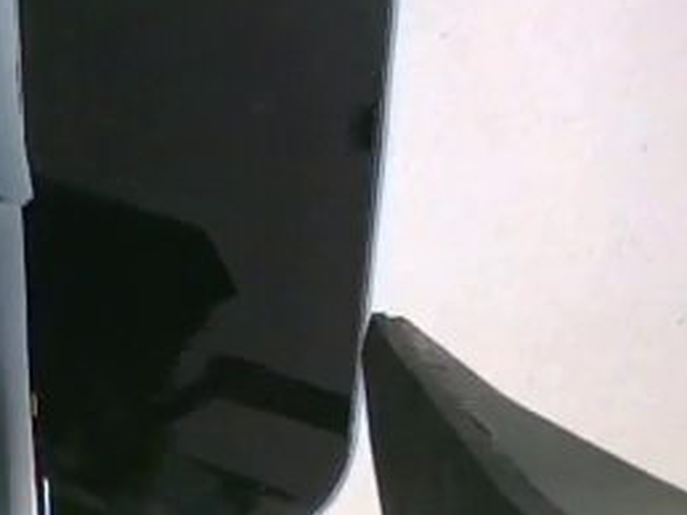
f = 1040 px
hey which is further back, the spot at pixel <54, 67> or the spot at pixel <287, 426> The spot at pixel <287, 426> is the farther one.
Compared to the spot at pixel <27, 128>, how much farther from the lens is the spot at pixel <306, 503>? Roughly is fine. The spot at pixel <306, 503> is farther by 61 mm.
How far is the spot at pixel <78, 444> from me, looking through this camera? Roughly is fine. It's about 125 mm away.
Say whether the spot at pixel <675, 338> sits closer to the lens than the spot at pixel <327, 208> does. No.
